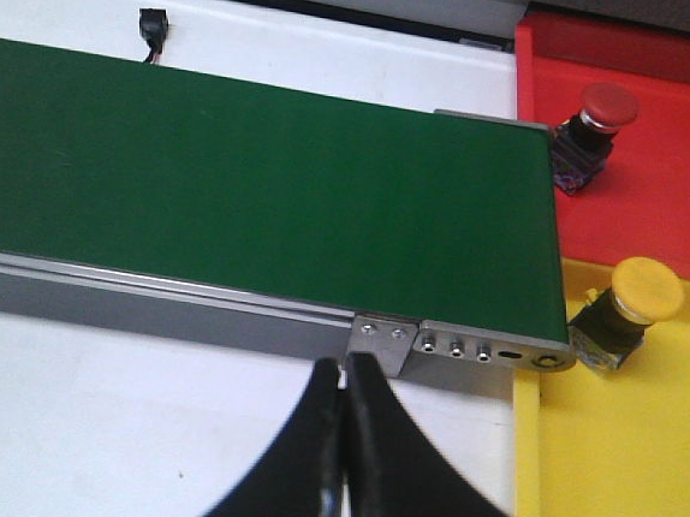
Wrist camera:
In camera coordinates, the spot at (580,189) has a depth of 17.2 in.
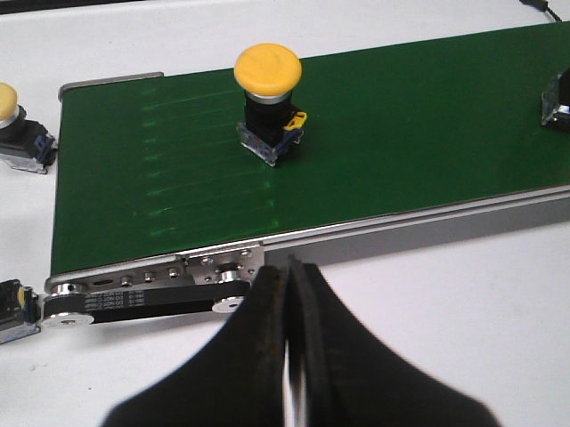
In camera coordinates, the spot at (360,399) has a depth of 2.4 in.
